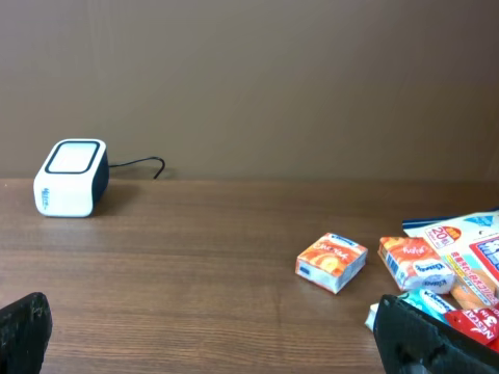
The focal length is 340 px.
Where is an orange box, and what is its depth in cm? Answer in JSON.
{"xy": [331, 261], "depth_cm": 36.7}
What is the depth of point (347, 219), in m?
0.51
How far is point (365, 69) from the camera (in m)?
0.56
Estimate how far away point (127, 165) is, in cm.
64.3
